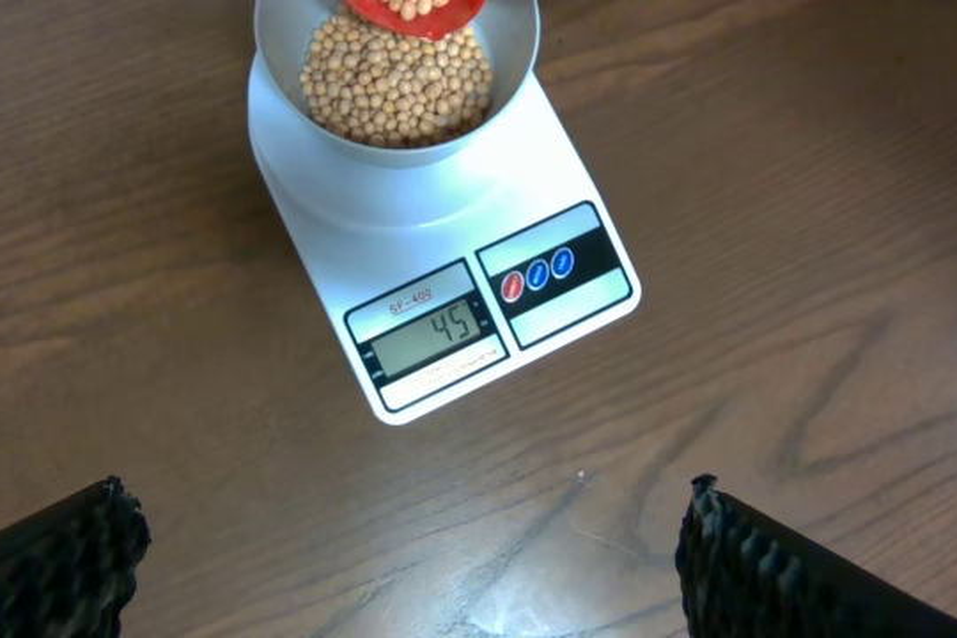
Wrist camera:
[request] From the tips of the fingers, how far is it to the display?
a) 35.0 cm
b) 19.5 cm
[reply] b) 19.5 cm
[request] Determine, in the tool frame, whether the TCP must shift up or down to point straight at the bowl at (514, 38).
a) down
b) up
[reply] b) up
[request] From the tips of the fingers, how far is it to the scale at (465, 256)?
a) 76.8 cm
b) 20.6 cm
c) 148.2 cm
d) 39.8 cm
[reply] b) 20.6 cm
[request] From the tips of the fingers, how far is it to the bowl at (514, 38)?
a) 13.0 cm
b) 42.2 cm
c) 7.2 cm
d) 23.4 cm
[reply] d) 23.4 cm
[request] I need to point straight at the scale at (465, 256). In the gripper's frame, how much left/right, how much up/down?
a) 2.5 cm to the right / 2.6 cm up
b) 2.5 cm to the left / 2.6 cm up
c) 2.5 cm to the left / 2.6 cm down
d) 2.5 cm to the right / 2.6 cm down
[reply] d) 2.5 cm to the right / 2.6 cm down
